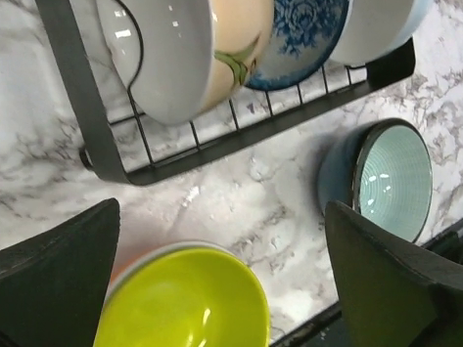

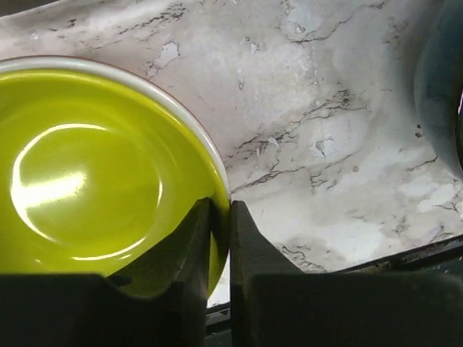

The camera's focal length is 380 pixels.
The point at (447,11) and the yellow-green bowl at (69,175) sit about 6.8 inches from each other.
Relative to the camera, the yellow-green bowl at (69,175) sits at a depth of 6.6 inches.
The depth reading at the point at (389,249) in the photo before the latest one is 3.7 inches.
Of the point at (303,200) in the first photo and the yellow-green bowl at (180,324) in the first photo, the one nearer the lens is the yellow-green bowl at (180,324) in the first photo.
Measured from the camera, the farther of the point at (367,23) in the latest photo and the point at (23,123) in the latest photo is the point at (367,23) in the latest photo.
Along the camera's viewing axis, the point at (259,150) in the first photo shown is 12.9 inches out.
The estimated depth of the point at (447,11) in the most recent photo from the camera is 6.0 inches.
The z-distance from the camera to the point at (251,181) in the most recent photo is 8.3 inches.
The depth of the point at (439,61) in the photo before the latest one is 19.7 inches.
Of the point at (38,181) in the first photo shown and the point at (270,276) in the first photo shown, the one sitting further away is the point at (270,276) in the first photo shown.
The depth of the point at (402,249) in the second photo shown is 10.0 inches.
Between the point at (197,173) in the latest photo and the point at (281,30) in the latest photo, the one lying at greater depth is the point at (281,30) in the latest photo.
